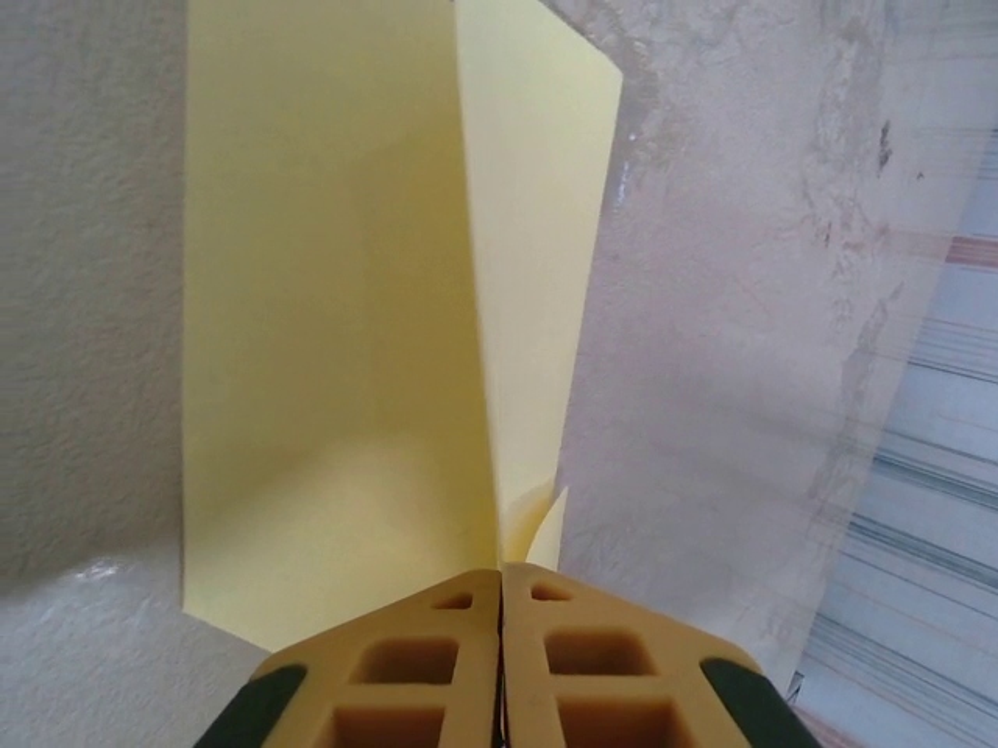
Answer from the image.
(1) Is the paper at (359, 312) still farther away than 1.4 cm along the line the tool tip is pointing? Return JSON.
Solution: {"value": true}
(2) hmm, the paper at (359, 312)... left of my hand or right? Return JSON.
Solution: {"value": "left"}
